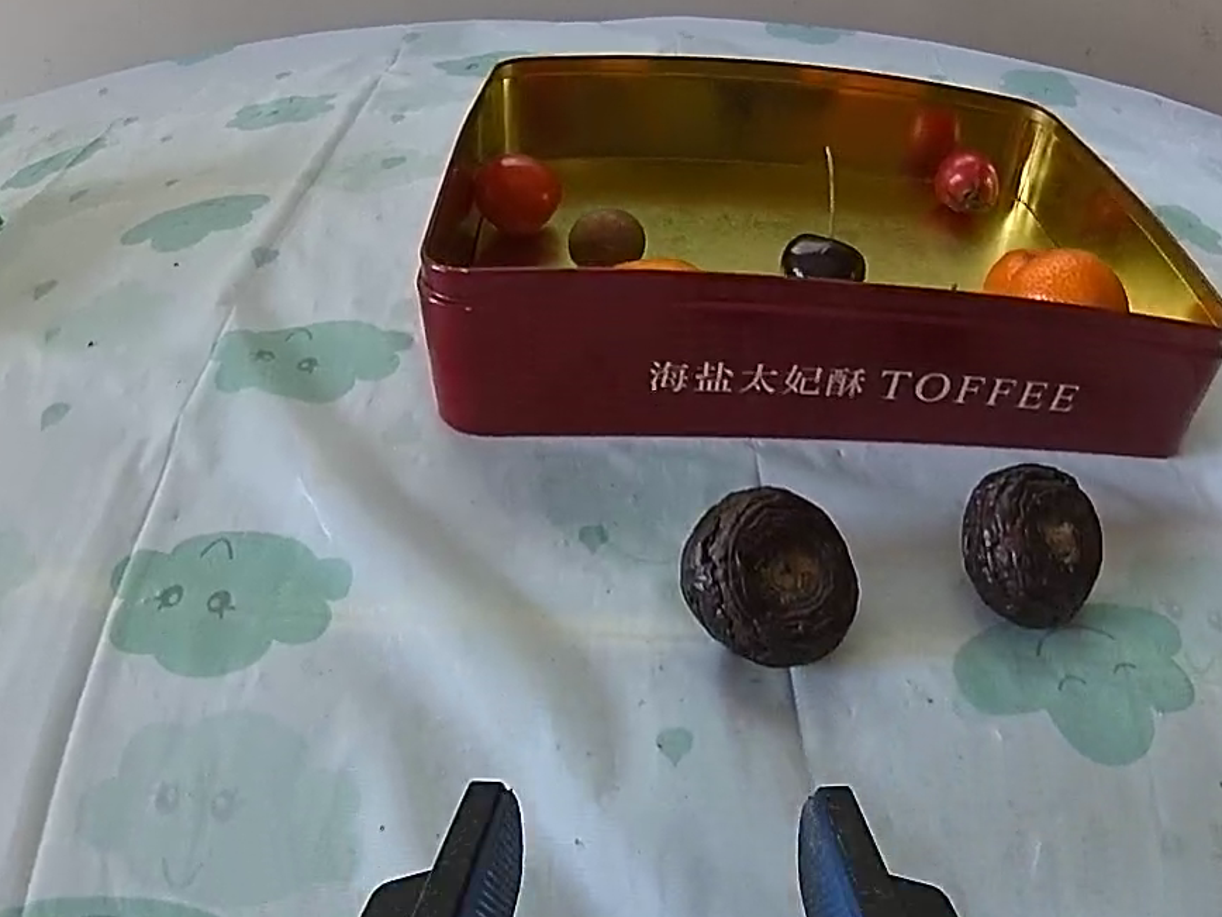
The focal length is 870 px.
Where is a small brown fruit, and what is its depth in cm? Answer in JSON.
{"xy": [772, 585], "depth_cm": 17.7}
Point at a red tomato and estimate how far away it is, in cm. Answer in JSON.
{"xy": [513, 190], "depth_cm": 27.5}
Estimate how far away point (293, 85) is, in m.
0.411
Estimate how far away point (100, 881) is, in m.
0.146
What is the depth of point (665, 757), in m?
0.173
